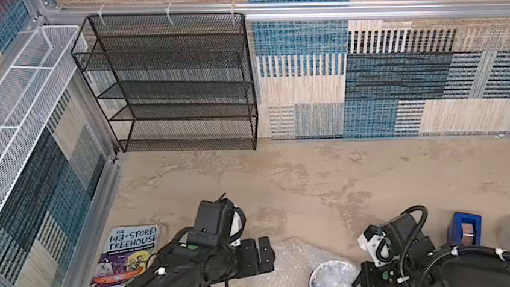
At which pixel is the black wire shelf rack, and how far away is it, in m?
(162, 81), 1.121 m
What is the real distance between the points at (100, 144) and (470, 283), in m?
1.003
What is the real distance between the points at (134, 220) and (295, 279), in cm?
42.7
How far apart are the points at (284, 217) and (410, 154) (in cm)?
38.4
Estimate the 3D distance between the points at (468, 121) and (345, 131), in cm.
33.2
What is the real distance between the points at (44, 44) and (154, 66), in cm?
22.7
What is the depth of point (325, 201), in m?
1.103
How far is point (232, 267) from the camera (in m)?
0.793
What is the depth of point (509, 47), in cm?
106.5
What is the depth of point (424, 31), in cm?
103.2
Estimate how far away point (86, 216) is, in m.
1.144
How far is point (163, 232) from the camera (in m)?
1.024
